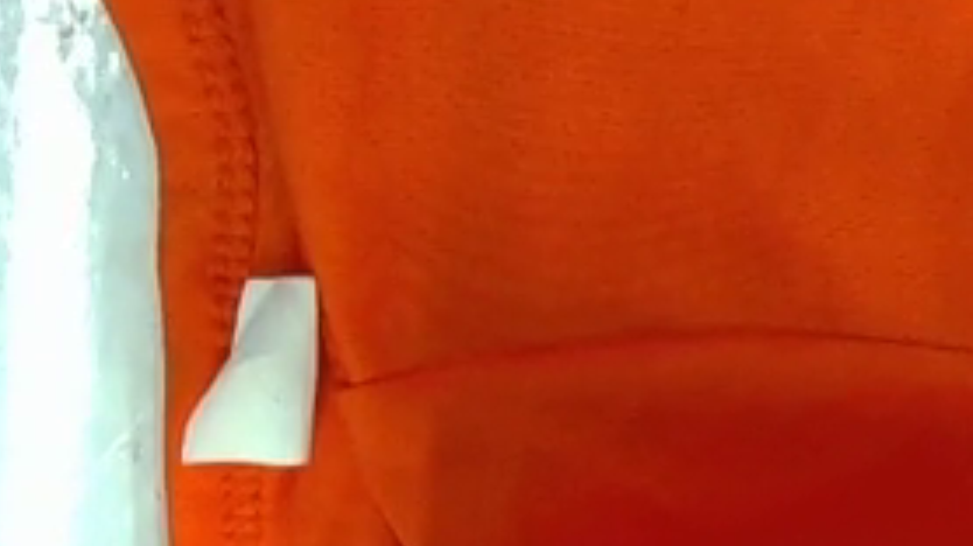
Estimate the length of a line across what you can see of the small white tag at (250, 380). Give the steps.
Real span ≈ 2.4 cm
Edge pixels: (250, 281), (250, 463)
Apparent span = 463 - 281 = 182 px
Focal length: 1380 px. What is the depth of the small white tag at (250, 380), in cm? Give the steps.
Distance from the camera = focal length * real span / apparent span = 1380 * 2.4 / 182 = 18.2 cm
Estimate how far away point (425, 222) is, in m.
0.176
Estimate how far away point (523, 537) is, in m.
0.191
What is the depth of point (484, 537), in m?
0.191
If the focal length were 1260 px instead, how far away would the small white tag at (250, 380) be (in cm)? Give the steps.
Distance from the camera = focal length * real span / apparent span = 1260 * 2.4 / 182 = 16.6 cm
